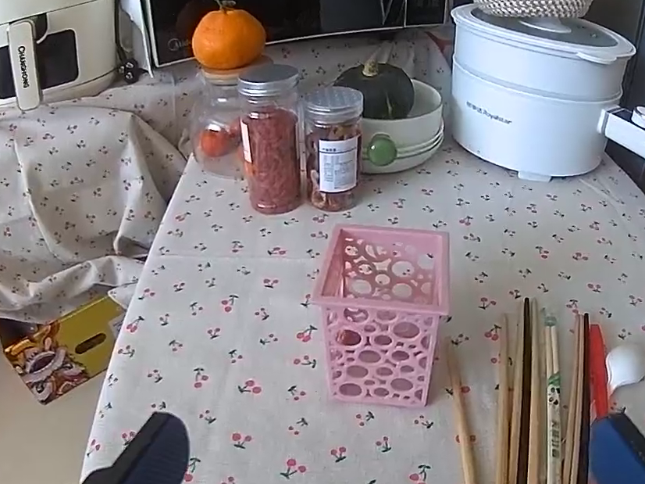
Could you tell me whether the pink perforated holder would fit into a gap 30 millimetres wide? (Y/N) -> N.
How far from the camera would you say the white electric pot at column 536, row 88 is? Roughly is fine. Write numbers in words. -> Four hundred seventy-nine millimetres.
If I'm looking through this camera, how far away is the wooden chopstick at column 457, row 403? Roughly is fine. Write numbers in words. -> Three hundred twenty-eight millimetres.
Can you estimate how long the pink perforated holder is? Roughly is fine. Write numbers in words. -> One hundred eighteen millimetres.
